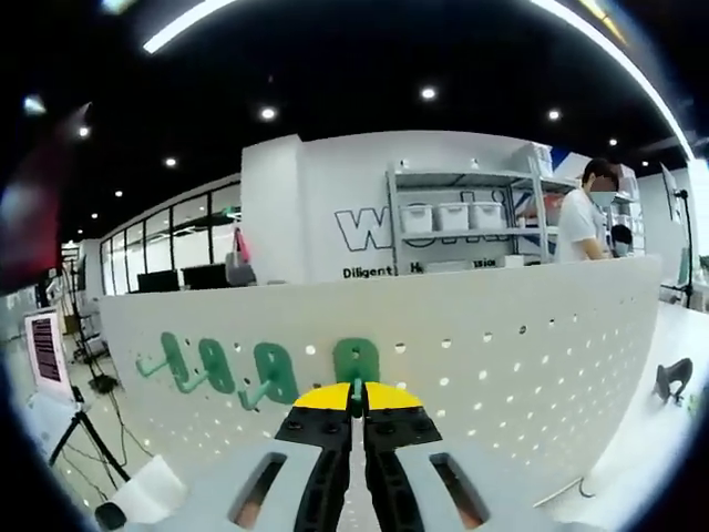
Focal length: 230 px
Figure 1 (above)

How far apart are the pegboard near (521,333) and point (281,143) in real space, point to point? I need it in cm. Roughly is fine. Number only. 280
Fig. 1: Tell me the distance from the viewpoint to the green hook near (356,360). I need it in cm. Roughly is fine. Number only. 13
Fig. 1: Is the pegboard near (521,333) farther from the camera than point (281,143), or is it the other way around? point (281,143)
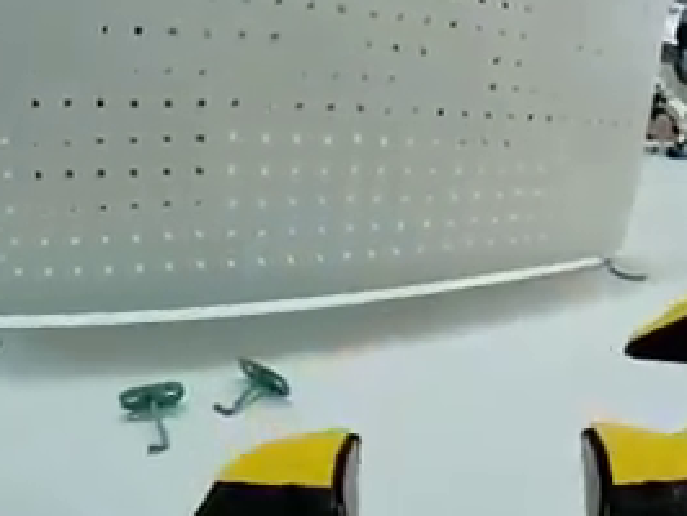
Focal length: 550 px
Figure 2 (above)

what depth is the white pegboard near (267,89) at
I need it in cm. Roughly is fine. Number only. 40
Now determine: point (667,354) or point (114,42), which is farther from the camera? point (114,42)
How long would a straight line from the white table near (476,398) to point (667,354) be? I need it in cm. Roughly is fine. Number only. 21
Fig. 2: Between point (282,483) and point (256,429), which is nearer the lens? point (282,483)
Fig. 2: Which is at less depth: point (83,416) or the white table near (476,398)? point (83,416)
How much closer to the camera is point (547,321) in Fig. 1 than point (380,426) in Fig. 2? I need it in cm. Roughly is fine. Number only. 24
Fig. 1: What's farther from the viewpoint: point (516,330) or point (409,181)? point (409,181)
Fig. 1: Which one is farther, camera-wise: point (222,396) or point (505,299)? point (222,396)
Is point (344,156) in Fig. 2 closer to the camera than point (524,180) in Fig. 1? yes
